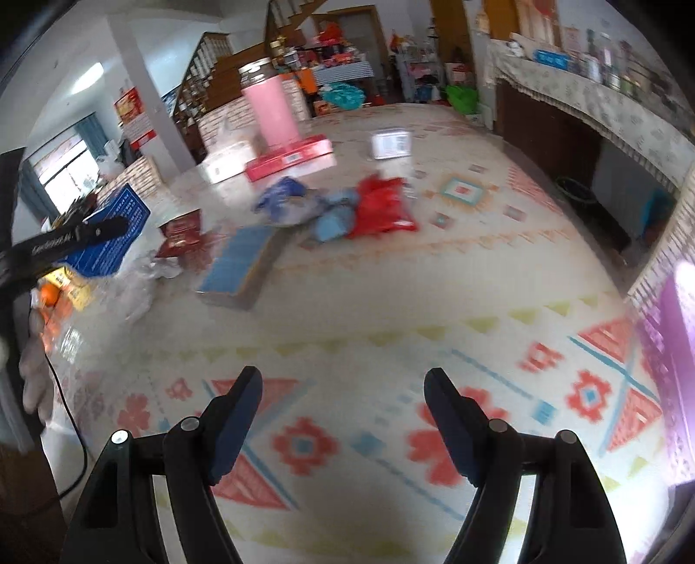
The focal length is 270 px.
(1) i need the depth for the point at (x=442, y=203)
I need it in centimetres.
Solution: 22.4
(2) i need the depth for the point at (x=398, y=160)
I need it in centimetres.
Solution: 29.6
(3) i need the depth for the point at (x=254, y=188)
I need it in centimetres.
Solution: 34.9
